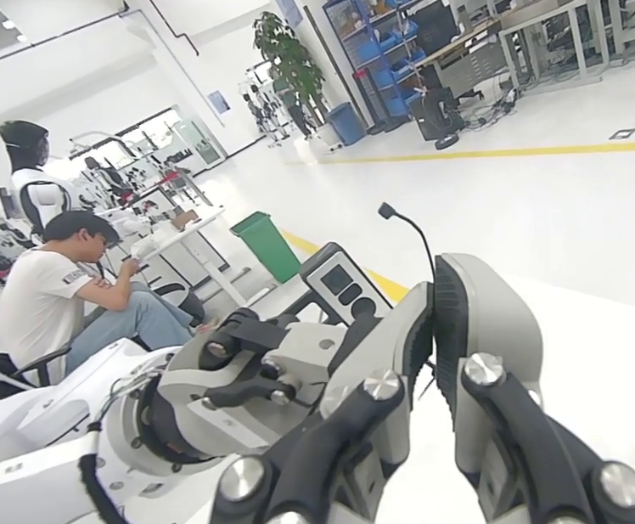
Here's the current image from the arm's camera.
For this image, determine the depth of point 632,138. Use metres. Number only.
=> 1.79
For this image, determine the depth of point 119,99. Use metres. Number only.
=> 6.29
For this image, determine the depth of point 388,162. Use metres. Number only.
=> 3.95
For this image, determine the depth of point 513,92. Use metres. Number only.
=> 3.38
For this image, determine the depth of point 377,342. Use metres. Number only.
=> 0.10
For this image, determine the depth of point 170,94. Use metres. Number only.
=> 6.49
